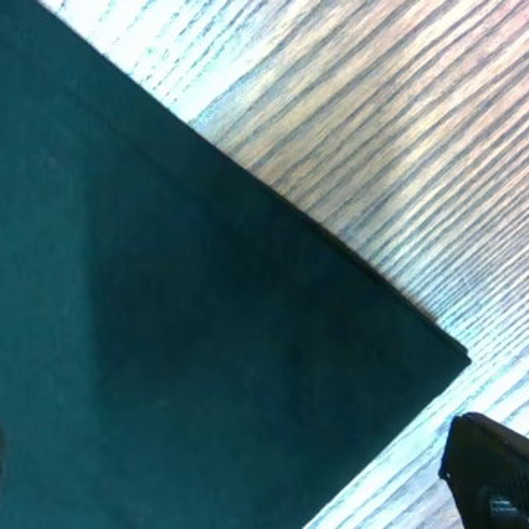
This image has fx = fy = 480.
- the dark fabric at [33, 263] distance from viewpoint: 183 mm.
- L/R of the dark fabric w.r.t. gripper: Left.
